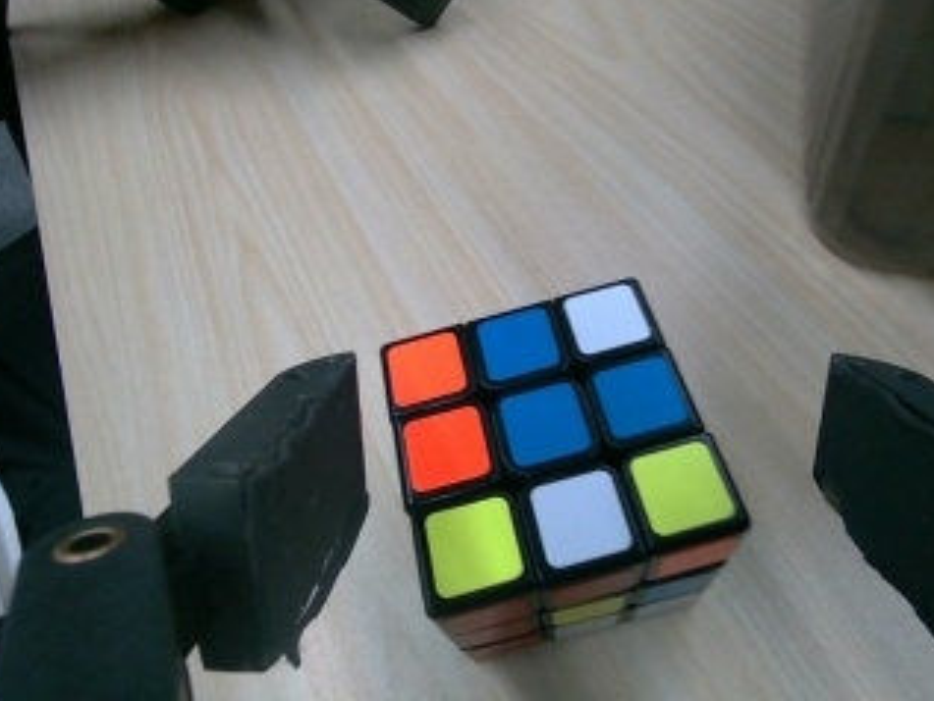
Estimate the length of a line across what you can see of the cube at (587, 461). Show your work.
Actual size ≈ 5.5 cm
Edges: (407, 509), (706, 430)
Size in pixels = √((706 − 407)² + (509 − 430)²) = 309 px
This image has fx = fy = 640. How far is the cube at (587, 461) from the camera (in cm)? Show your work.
Distance = focal length × actual size ÷ size in pixels = 640 × 5.5 ÷ 309 = 11.4 cm
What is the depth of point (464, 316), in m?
0.205
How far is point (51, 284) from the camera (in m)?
0.227
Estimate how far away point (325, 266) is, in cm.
22.1
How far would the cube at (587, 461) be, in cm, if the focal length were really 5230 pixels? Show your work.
Distance = focal length × actual size ÷ size in pixels = 5230 × 5.5 ÷ 309 = 93.1 cm
